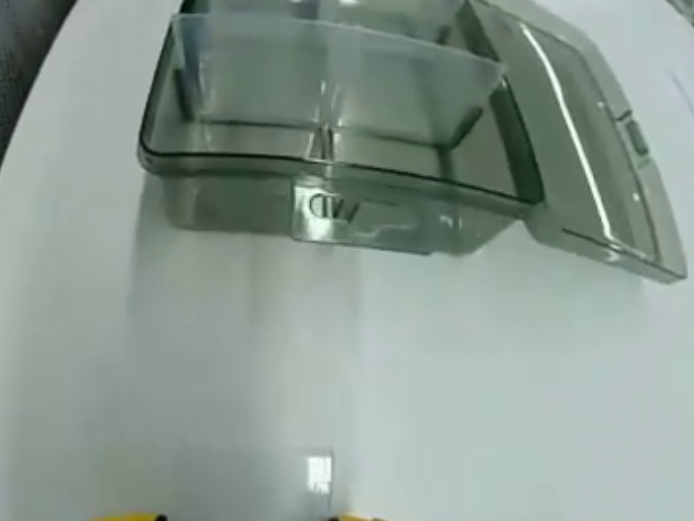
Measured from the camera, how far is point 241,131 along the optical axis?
0.510 feet

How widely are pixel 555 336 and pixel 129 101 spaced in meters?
0.203

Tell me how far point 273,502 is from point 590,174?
0.189 m

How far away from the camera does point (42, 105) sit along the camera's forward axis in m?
0.143

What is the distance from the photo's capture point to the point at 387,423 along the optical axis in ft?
0.422

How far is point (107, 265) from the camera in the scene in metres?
0.125

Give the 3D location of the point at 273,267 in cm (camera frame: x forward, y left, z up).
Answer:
(13.9, 2.5, -0.2)

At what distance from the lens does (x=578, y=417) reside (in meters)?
0.149

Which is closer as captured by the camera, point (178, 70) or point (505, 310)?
point (178, 70)

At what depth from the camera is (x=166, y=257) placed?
0.131m

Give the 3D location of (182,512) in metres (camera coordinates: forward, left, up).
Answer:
(0.102, 0.047, -0.076)

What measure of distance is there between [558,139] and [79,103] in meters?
0.212

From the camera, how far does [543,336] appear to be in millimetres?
157

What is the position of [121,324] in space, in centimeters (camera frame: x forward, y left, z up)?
(11.9, 7.2, -1.9)

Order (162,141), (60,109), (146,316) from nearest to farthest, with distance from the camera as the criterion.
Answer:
(162,141) → (146,316) → (60,109)

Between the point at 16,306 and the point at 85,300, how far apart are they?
1.11 inches

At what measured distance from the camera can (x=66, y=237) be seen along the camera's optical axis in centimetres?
12.5

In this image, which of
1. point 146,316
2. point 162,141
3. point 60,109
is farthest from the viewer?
point 60,109

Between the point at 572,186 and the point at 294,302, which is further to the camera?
the point at 572,186

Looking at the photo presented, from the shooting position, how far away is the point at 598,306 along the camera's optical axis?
172 millimetres

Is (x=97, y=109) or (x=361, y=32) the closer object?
(x=361, y=32)

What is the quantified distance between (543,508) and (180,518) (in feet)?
0.447

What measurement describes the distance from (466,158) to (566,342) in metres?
0.085
